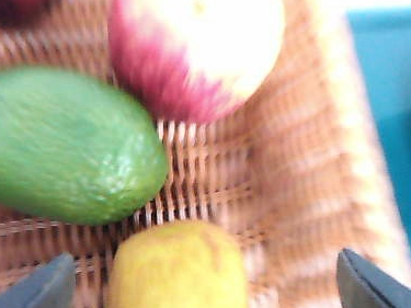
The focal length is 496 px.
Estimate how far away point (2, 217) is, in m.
0.215
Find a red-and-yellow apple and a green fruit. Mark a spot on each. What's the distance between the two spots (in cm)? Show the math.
Red-and-yellow apple: pixel (194, 26), depth: about 18.3 cm
Green fruit: pixel (58, 147), depth: about 17.8 cm
Gap in the image plane: about 6.6 cm
Depth gap = 18.3 - 17.8 = 0.5 cm
Straight-line distance = sqrt(gap in the image plane^2 + depth gap^2) = sqrt(6.6^2 + 0.5^2) = 6.6 cm
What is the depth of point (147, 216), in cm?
22.7
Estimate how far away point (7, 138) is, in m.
0.178
